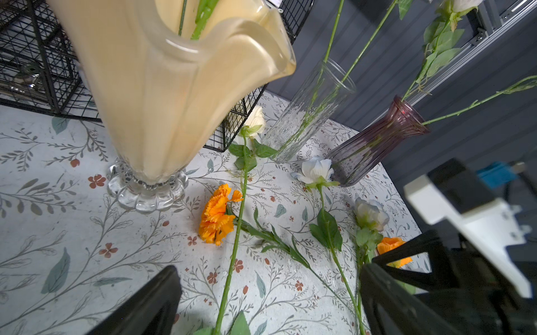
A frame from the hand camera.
Looking from the camera, on which side of the purple vase at (355, 157) would you find the orange marigold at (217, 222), right or left? left
Tearing strips off a print of this image starting at its top, which of the purple vase at (355, 157) or the yellow vase at (168, 84) is torn away first? the yellow vase
From the camera's viewpoint, should the purple vase at (355, 157) be moved right or left to close the sideways gap to the orange marigold? left
If the camera faces along -z, as in OpenGL, which would have the smaller z coordinate, the yellow vase at (168, 84) or the purple vase at (355, 157)? the purple vase
If a point cloud filter discards everything beyond a cutoff distance, which of the orange marigold or the yellow vase at (168, 84) could survive while the other is cut? the yellow vase
